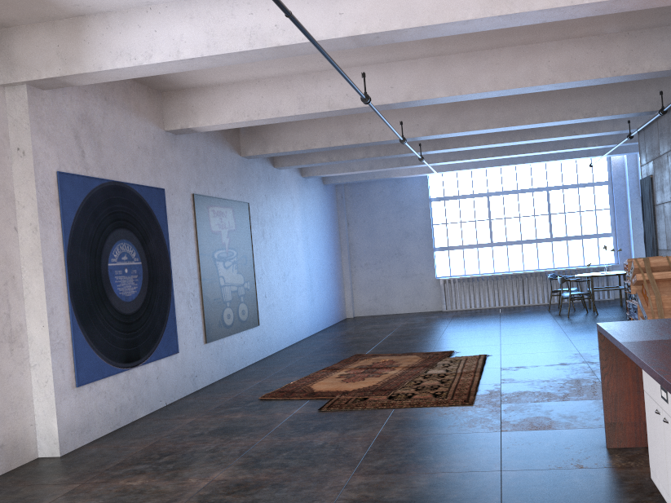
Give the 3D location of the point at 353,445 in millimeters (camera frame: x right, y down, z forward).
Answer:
(157, 1678, 6209)

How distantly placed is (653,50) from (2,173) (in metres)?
7.05

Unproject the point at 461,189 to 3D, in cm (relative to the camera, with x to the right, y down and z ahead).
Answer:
(333, -163, 1891)

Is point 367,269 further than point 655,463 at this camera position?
Yes

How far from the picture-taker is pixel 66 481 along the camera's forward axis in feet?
19.6

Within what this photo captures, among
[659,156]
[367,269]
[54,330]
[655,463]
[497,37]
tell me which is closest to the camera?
[655,463]

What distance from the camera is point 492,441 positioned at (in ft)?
19.4

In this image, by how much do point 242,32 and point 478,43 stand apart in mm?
3246

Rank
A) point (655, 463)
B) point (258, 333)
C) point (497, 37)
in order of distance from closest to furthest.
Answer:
point (655, 463) < point (497, 37) < point (258, 333)

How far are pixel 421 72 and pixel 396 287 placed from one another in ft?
35.6

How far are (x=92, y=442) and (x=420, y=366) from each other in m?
4.44

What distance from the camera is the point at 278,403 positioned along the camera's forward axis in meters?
8.37

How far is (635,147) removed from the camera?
16318 millimetres

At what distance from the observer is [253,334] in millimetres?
12149

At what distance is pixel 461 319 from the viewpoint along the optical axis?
53.3 feet

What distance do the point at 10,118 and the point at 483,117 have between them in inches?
279

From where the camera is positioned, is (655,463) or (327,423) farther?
(327,423)

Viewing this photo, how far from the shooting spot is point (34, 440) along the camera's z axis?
6849 mm

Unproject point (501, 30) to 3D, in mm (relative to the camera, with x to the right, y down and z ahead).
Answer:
(1827, -2429, 7905)

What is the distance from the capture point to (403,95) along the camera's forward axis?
349 inches

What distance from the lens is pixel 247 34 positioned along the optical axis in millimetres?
6274

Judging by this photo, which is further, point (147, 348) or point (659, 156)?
point (659, 156)

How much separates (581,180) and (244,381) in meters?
11.6
